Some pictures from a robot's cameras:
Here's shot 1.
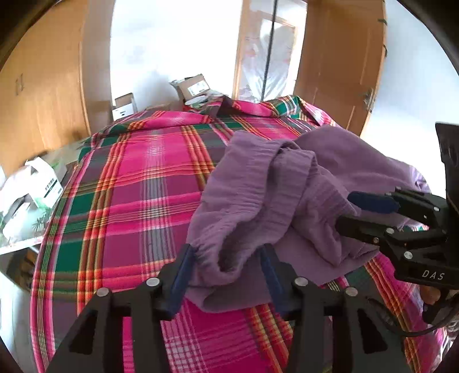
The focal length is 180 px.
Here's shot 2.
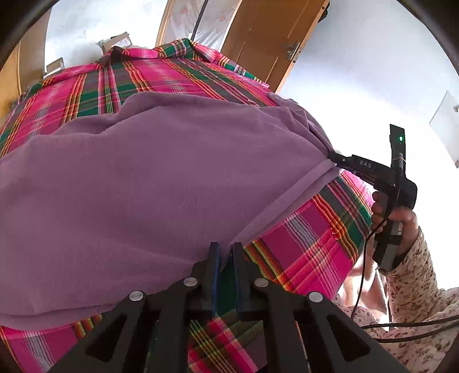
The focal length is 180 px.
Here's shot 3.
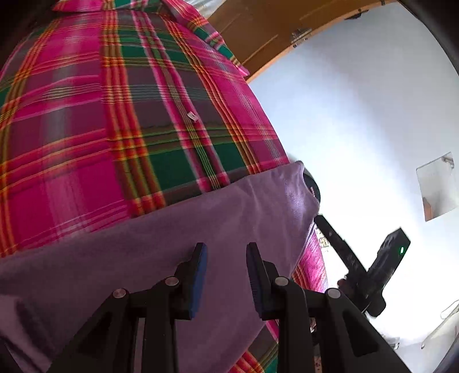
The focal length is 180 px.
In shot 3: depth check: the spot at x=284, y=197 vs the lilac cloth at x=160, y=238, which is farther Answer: spot at x=284, y=197
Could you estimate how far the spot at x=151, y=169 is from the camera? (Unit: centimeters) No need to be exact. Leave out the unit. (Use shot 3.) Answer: 14
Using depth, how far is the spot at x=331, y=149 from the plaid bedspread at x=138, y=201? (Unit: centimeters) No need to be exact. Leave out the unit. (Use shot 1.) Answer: 28
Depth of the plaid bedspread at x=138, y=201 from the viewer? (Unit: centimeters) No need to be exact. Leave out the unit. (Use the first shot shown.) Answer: 18
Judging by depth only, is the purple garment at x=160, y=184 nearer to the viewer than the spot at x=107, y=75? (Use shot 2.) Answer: yes
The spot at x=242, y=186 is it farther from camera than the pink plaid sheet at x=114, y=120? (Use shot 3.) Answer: yes
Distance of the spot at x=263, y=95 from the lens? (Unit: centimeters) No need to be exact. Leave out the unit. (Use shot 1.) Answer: 161
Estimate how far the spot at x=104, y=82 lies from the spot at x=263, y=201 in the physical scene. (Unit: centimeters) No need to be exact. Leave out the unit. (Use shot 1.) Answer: 126
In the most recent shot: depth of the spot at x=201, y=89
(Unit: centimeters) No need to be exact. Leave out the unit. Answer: 21
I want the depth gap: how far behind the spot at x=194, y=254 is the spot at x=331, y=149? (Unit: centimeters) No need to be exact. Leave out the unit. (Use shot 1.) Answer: 13
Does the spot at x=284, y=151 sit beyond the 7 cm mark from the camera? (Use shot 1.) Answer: yes
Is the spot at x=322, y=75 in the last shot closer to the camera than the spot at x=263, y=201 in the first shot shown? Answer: no
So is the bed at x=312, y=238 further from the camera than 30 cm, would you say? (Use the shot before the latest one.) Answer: no
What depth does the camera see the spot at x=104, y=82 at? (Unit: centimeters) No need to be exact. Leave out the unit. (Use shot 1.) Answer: 72
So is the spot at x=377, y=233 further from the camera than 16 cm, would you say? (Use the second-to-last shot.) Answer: yes
